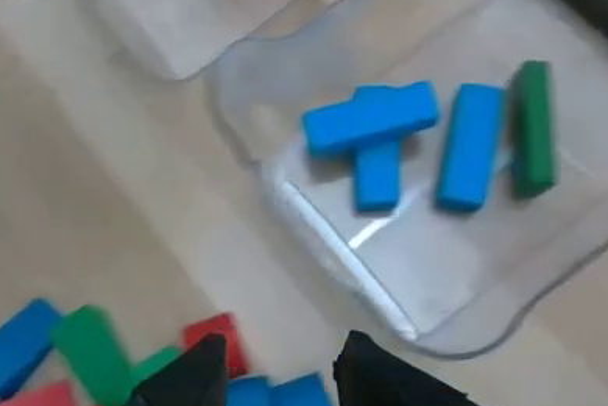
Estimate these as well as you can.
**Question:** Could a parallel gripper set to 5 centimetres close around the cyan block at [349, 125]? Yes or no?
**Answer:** yes

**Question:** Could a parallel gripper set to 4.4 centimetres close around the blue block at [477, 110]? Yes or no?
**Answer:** yes

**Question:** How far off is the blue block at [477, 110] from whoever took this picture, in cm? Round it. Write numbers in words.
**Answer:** thirty centimetres

